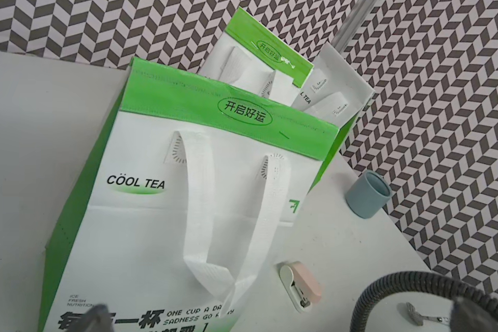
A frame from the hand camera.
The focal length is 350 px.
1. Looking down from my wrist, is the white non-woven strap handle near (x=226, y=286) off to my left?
Yes
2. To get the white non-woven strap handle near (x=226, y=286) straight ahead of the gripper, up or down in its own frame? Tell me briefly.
The gripper should go down.
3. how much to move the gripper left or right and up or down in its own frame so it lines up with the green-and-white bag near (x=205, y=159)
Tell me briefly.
Go 4.6 cm to the left and 6.2 cm down.
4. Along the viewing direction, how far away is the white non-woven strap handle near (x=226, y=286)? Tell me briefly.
Roughly 30.4 cm.
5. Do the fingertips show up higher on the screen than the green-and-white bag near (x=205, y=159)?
No.
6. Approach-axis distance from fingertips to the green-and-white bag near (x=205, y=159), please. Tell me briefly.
Around 16.5 cm forward.
